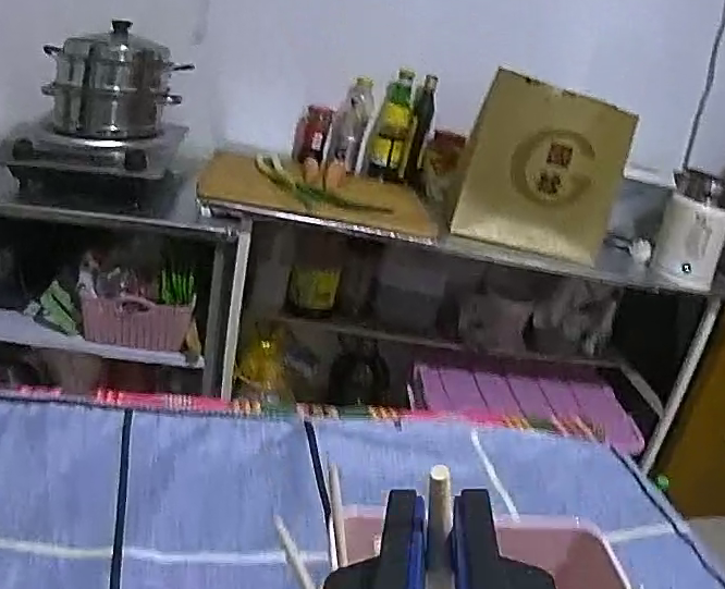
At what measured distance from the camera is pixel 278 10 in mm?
1440

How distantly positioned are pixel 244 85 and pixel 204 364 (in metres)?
0.664

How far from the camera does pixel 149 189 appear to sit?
1.183 m

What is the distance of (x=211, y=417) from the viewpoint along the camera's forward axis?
0.577 meters

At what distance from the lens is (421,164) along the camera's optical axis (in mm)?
1555

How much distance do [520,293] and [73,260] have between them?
3.474 ft

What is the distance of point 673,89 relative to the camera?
158.3cm

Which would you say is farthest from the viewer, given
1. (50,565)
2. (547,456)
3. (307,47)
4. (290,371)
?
(290,371)

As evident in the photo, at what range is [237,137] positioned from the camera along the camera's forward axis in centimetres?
154.4

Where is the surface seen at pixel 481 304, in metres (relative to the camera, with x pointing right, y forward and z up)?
(0.291, 1.624, -0.024)

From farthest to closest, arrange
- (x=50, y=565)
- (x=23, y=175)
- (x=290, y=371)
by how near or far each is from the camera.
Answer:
(x=290, y=371)
(x=23, y=175)
(x=50, y=565)

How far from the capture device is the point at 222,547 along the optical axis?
1.482 feet

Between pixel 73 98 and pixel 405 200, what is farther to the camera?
pixel 405 200

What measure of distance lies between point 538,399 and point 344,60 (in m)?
0.925

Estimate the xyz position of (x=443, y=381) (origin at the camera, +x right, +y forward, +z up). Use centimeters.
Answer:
(18.7, 153.9, -20.2)

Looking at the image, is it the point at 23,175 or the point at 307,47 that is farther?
the point at 307,47

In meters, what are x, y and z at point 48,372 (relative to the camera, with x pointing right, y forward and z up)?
(-0.677, 1.317, -0.157)

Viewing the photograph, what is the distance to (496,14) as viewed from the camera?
4.868 feet

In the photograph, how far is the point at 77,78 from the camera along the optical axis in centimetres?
114.3

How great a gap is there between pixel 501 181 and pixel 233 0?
2.503 feet

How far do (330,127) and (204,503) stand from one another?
1176 mm

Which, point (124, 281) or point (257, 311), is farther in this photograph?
point (257, 311)

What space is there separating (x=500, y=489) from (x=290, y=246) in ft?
3.332
